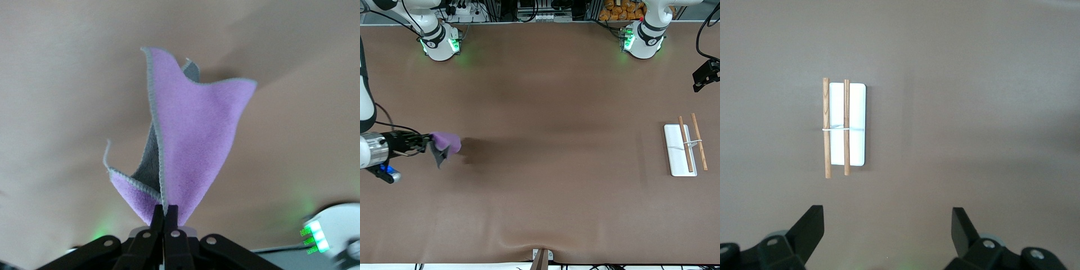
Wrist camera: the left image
| nearer to lens (the towel @ [192, 141] / the spot at pixel [103, 231]) | The towel @ [192, 141]. |
| est. distance the spot at pixel [103, 231] to the towel @ [192, 141] | 0.817m. |
| sensor-to-spot at pixel [47, 249] distance | 1.054m. |
